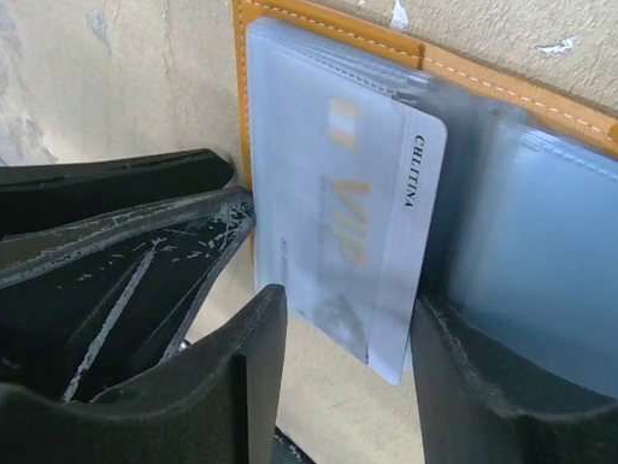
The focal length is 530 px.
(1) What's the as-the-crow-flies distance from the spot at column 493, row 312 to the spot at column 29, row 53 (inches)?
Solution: 11.0 in
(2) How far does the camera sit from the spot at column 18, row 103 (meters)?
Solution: 0.341 m
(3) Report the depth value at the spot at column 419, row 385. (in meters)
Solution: 0.129 m
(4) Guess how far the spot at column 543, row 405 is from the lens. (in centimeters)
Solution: 6.4 cm
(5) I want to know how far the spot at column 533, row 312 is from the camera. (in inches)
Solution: 4.3 in
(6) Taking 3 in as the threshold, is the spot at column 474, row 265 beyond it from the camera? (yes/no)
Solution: Yes
